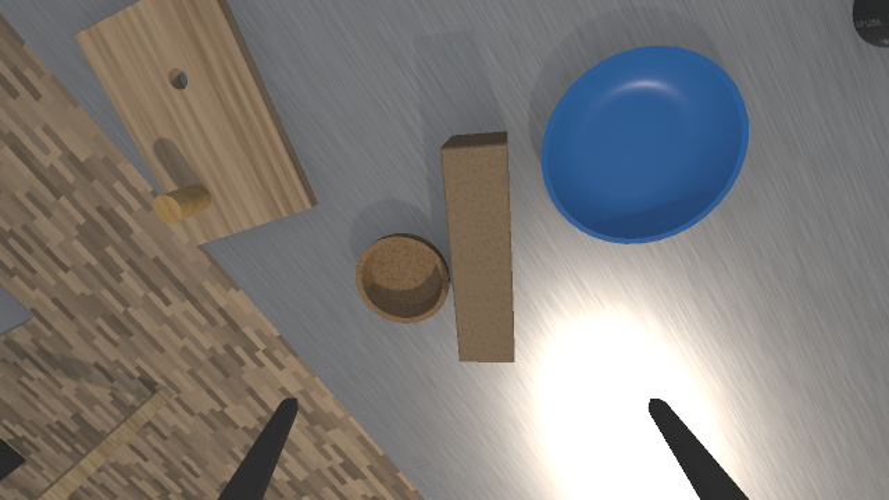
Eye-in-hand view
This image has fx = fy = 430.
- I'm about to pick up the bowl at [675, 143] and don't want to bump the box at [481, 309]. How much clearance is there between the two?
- 0.016 m.
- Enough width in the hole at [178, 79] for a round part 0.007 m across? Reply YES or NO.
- YES.
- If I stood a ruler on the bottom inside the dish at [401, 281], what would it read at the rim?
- 0.013 m.
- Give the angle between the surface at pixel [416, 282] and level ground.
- 0°.
